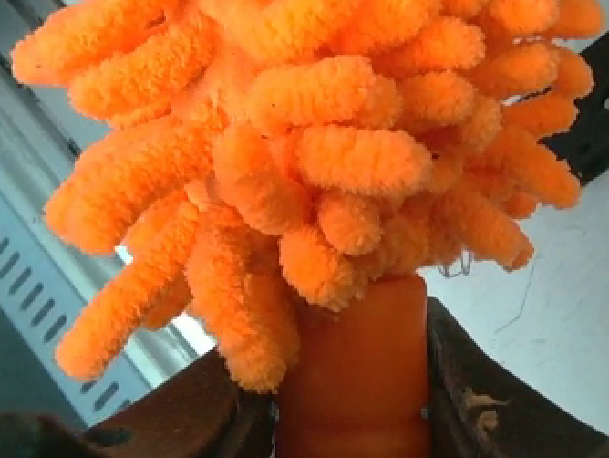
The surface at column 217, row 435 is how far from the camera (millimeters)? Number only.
77
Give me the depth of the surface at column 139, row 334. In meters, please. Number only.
0.354
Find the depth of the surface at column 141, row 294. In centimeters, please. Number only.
9.7
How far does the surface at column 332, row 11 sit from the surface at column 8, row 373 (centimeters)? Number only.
35.2
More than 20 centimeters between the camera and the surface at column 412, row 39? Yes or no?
No.
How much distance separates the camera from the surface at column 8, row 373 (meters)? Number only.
0.384
